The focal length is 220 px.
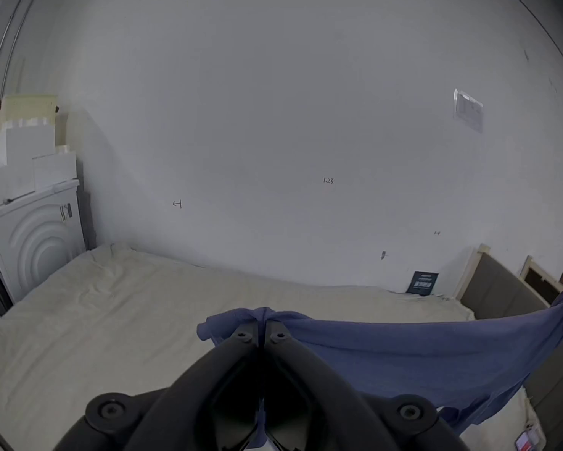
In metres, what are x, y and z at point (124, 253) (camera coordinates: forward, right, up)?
(0.842, -0.747, -0.135)

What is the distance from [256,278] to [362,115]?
822 mm

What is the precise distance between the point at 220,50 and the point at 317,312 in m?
1.126

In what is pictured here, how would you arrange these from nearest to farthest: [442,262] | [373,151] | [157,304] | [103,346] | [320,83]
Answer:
[103,346] < [157,304] < [320,83] < [373,151] < [442,262]

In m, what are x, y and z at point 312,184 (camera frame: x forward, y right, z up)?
(0.859, 0.128, 0.166)

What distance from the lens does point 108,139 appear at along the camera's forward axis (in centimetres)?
81.0

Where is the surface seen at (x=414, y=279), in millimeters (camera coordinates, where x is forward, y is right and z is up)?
(983, 701, -279)

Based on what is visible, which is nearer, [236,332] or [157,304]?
[236,332]

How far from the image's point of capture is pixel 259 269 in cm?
99.5

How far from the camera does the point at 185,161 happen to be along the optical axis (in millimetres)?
846

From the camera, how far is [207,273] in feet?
2.916

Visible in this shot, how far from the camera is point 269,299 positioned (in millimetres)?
807

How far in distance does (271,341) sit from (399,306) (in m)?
0.998

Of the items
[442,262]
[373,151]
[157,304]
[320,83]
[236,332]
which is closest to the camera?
[236,332]

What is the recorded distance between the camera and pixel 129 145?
0.823 metres

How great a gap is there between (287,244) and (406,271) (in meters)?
0.628

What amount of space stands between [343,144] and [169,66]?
83.2 cm

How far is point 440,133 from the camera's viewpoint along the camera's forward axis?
745mm

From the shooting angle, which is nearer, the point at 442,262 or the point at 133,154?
the point at 133,154

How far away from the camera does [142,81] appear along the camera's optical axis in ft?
2.353

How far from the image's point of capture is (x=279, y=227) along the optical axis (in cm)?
92.4

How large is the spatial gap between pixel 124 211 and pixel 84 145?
0.492 m

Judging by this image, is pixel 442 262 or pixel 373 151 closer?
pixel 373 151
